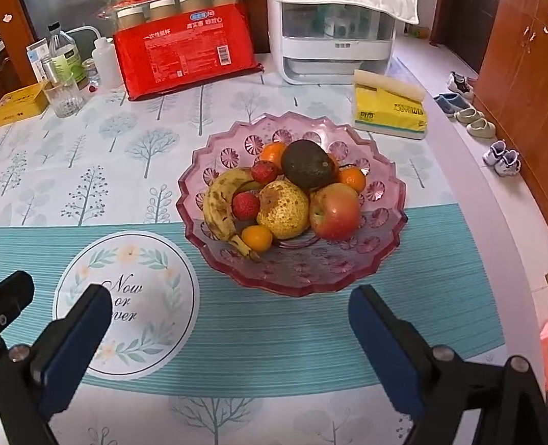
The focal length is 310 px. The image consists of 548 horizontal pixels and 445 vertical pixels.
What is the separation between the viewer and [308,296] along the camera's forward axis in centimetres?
35.9

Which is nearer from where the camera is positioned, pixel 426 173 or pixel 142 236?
pixel 142 236

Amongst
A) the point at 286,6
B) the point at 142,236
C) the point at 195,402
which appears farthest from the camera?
the point at 286,6

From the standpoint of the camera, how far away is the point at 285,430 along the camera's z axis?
27.2 cm

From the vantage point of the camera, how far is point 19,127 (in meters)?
0.560

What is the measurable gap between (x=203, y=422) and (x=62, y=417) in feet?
0.571

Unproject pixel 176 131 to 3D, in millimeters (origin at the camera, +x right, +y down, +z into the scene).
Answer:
(-174, -165, 525)

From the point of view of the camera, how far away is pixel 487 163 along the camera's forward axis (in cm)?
153.4

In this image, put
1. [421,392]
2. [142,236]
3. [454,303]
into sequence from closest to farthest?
[421,392] → [454,303] → [142,236]

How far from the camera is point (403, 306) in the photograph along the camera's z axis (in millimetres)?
350

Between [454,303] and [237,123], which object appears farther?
[237,123]

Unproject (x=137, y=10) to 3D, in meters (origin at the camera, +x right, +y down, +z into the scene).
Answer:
(-0.261, -0.426, 0.474)

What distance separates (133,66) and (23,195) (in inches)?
13.37

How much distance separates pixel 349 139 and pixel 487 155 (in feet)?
5.364

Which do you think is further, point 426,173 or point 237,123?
point 426,173

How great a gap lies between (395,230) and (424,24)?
3373mm

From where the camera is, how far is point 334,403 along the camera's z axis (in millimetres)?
288

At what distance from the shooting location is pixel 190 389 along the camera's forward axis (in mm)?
293

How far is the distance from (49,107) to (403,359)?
0.864 meters

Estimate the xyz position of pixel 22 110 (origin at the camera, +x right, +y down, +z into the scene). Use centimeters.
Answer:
(-63.1, -27.8, 56.1)

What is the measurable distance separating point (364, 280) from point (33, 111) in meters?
0.813

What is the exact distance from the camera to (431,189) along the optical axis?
0.454m

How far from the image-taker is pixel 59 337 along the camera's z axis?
0.246 ft
